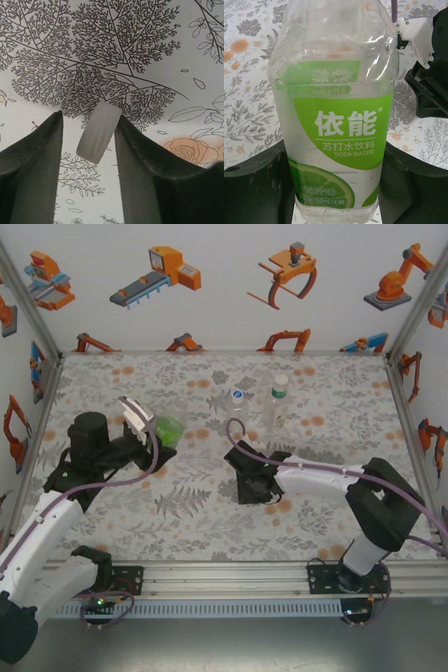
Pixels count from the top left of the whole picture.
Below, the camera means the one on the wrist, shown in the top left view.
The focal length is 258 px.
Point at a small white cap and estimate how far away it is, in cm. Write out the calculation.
Position in the image: (98, 132)
Endpoints: (86, 159), (111, 104)
Span in pixels = √((111 - 86)² + (159 - 104)²) = 60 px
Actual span ≈ 3.3 cm
Depth = focal length · actual span / span in pixels = 258 · 3.3 / 60 = 14.2 cm
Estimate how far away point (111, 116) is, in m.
0.138
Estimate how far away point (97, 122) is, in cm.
13.5
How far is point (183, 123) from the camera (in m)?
0.148
